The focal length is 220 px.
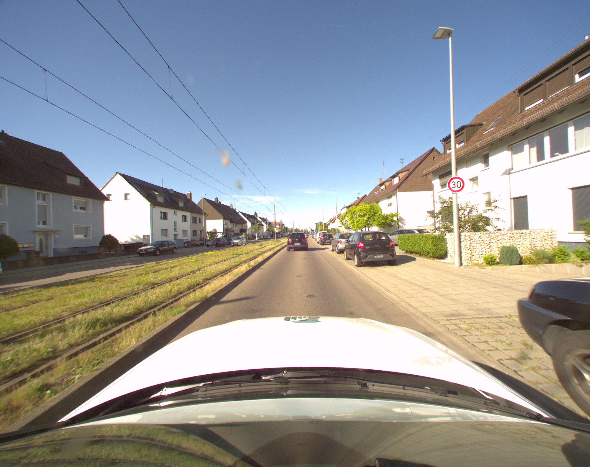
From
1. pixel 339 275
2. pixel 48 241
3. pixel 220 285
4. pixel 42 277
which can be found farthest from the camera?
pixel 48 241

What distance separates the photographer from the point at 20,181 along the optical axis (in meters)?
18.1

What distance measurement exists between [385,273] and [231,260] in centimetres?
817

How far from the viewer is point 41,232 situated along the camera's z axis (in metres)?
19.3

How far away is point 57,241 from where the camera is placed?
20.6m

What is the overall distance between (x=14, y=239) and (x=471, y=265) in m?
26.4

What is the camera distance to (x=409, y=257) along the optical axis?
11.0 meters

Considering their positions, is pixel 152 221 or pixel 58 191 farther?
pixel 152 221

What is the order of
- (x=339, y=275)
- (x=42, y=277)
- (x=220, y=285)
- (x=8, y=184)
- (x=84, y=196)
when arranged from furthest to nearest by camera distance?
(x=84, y=196)
(x=8, y=184)
(x=42, y=277)
(x=339, y=275)
(x=220, y=285)

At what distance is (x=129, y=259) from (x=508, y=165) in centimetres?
2665

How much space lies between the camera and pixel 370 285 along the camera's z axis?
20.9 ft

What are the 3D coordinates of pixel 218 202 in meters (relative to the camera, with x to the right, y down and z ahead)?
(-26.92, -9.88, 73.99)

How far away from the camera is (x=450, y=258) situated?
888 cm

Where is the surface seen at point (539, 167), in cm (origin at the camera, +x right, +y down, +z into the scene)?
(1188, -315, 1090)

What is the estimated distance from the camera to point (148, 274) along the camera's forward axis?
329 inches

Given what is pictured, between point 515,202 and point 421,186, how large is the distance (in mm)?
15290

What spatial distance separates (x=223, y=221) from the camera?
208ft

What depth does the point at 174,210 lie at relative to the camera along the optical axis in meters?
39.4

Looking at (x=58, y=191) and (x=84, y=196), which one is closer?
(x=58, y=191)

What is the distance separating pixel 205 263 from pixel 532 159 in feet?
58.6

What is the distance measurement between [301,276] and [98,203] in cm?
2883

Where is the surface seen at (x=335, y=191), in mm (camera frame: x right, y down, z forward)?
(6206, -6864, 37677)

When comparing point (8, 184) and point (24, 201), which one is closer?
point (8, 184)
